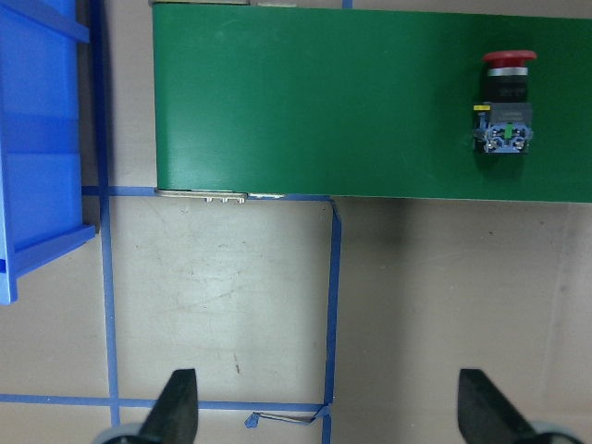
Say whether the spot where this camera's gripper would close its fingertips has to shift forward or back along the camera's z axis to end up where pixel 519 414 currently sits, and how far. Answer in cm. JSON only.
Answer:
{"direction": "back", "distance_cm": 4.5}

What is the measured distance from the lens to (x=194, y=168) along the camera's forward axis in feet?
1.200

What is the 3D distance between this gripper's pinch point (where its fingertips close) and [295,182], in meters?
0.227

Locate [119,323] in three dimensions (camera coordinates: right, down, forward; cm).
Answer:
(-19.4, 10.8, 46.6)

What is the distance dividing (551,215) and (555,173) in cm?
9.4

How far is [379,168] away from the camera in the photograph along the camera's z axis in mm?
366

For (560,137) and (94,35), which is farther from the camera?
(94,35)

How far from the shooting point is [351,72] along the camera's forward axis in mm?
354

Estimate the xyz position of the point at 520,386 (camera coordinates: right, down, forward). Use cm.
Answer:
(24.9, 18.2, 48.0)

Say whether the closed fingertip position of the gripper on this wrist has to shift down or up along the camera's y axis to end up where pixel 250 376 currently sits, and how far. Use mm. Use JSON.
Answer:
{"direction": "down", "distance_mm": 112}

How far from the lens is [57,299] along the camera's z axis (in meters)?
0.460

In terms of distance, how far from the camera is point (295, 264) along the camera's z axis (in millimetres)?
454

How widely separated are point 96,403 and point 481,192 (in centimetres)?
46.3

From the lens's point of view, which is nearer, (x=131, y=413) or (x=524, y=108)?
(x=524, y=108)

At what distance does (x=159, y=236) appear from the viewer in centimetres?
44.8

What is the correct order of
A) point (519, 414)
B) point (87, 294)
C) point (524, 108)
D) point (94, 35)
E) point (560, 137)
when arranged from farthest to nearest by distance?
point (87, 294)
point (94, 35)
point (560, 137)
point (524, 108)
point (519, 414)

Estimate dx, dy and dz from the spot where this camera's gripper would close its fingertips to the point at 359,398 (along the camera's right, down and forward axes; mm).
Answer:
(56, 139, 322)

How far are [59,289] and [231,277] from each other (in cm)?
18.5

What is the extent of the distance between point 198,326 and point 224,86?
0.838ft

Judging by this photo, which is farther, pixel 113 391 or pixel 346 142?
pixel 113 391

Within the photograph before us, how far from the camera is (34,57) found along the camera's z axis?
341 millimetres

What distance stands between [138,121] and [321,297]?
0.260 meters

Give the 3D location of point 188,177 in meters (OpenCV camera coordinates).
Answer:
(-0.094, -0.040, 0.367)

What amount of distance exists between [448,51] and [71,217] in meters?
0.374

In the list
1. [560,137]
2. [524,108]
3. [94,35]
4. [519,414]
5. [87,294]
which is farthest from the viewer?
[87,294]

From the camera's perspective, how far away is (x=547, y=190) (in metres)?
0.369

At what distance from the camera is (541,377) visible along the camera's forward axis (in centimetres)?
47.8
